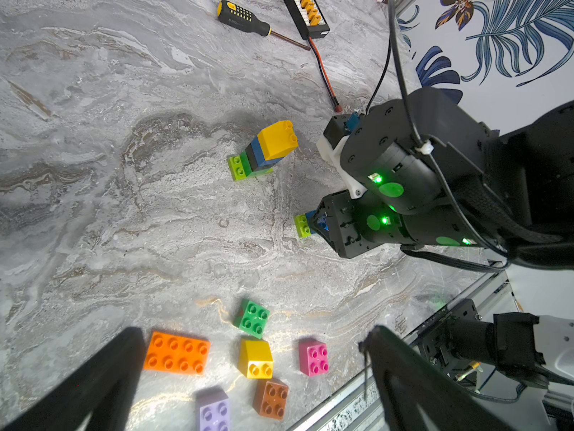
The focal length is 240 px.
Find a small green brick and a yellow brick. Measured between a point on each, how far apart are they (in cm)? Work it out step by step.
Small green brick: pixel (252, 318), depth ≈ 29.0 cm
Yellow brick: pixel (278, 139), depth ≈ 27.8 cm
Difference in the image plane ≈ 20.0 cm
Depth difference = 29.0 − 27.8 = 1.2 cm
Total distance = √(difference in the image plane² + depth difference²) = √(20.0² + 1.2²) = 20.0 cm
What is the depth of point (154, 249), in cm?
27.5
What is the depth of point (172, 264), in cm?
28.0
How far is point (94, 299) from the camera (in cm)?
24.1
